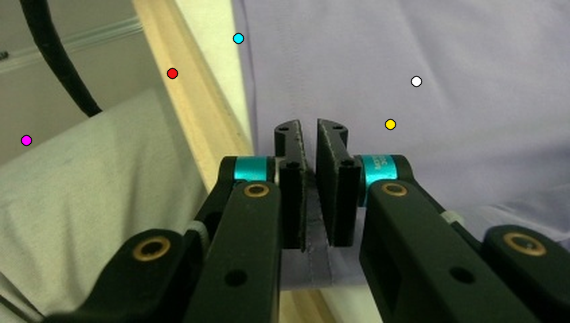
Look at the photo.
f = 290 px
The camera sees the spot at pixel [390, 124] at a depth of 6 inches.
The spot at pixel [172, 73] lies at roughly 7 inches from the camera.
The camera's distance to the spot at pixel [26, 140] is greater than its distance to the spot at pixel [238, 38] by 29 inches.
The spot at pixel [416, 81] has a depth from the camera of 7 inches.
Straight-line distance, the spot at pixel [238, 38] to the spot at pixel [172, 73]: 2 inches.
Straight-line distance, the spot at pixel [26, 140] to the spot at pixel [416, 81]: 45 inches.
